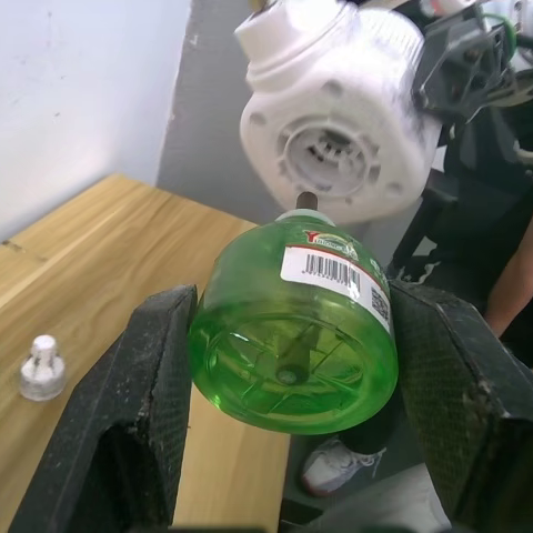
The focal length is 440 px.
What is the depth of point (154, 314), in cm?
8.1
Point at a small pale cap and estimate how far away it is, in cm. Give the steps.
Location: (41, 370)
Edges: (42, 335), (42, 401)
Size in pixels = 401 - 335 = 66 px
Physical size ≈ 4.3 cm
Distance from the camera = focal length · physical size / size in pixels = 440 · 4.3 / 66 = 28.7 cm
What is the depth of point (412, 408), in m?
0.084
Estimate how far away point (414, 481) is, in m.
0.316
